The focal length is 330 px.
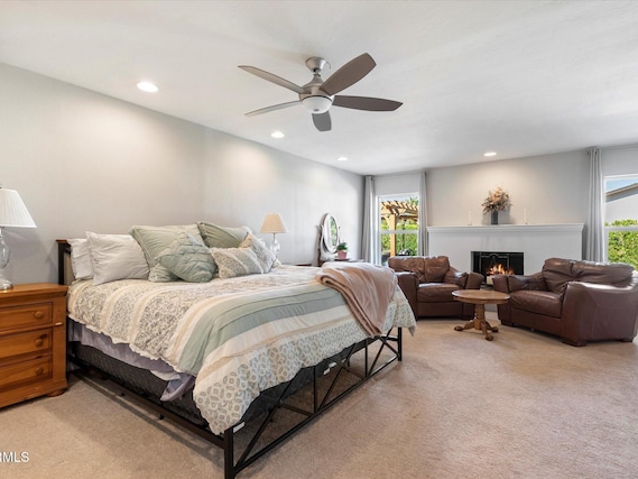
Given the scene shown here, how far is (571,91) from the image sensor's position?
327cm

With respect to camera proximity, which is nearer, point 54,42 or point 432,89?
point 54,42

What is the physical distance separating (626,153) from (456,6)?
492 cm

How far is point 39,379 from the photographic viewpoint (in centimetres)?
236

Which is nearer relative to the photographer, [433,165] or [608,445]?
[608,445]

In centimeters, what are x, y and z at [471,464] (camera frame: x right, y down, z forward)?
(79, 117, 176)

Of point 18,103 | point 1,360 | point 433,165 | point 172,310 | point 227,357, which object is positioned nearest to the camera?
point 227,357

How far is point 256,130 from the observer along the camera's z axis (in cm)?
433

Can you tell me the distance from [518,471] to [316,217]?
4.79m

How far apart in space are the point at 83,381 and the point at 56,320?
0.60 metres

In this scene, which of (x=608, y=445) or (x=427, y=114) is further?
(x=427, y=114)

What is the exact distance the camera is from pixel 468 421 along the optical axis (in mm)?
2173

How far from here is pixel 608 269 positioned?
4247 mm

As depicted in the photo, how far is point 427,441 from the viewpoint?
1947 millimetres

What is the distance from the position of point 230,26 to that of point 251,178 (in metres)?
2.67

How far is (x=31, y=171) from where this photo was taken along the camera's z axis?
108 inches

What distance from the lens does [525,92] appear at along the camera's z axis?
3.28 m

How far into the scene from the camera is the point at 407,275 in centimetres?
482

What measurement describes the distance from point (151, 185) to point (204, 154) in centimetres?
83

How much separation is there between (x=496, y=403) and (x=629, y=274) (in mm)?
3091

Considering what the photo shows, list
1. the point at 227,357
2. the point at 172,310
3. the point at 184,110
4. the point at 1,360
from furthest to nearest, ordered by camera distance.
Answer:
the point at 184,110
the point at 1,360
the point at 172,310
the point at 227,357

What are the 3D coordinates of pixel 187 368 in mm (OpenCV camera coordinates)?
(-615, 603, 1538)

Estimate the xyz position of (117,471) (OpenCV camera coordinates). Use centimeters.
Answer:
(-101, 116, 164)
